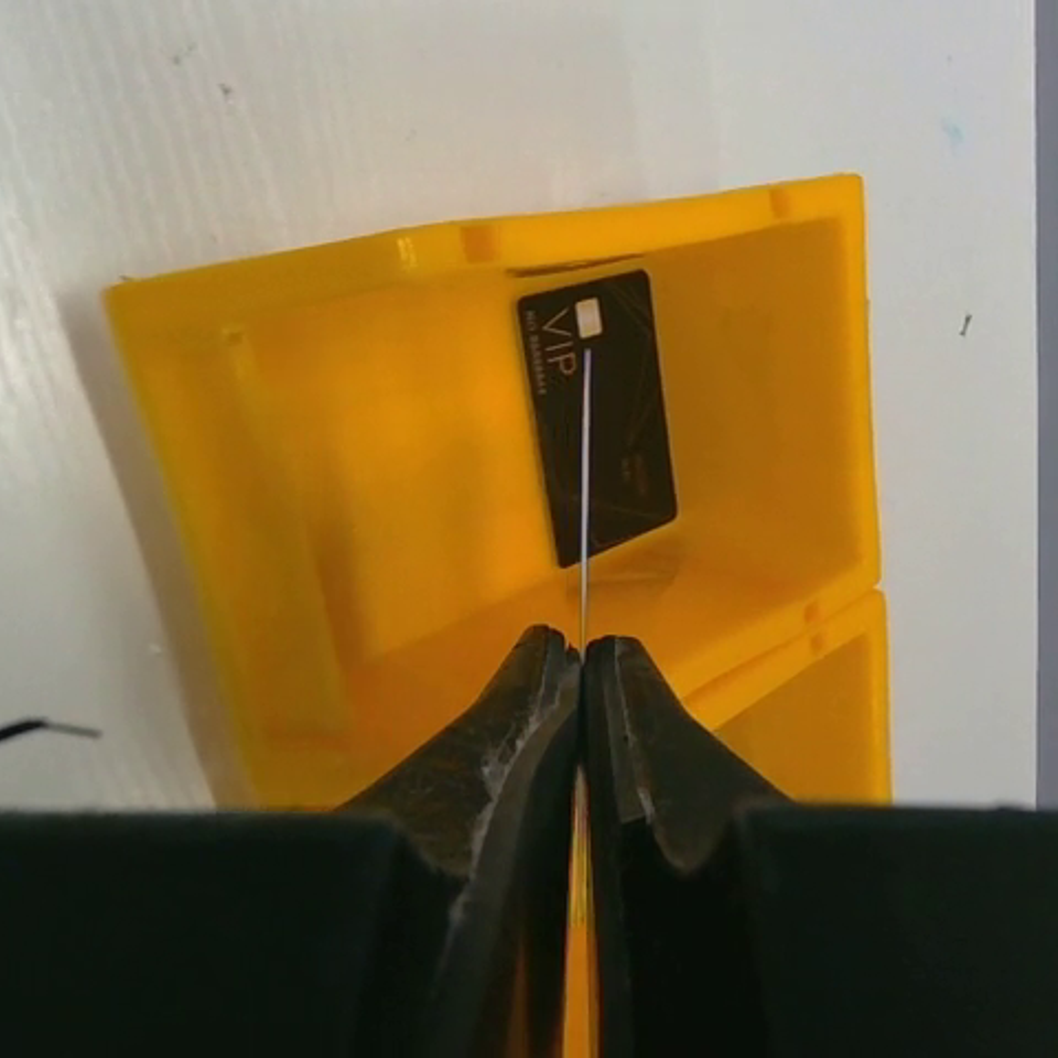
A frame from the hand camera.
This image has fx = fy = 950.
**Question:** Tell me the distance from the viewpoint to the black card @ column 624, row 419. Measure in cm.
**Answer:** 30.9 centimeters.

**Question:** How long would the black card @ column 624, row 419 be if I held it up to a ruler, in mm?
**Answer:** 85 millimeters.

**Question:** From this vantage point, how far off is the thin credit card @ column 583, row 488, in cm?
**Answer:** 29.6 centimeters.

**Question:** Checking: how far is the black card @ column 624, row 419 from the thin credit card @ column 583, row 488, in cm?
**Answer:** 2.9 centimeters.

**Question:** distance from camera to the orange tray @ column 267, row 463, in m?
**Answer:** 0.197 meters.

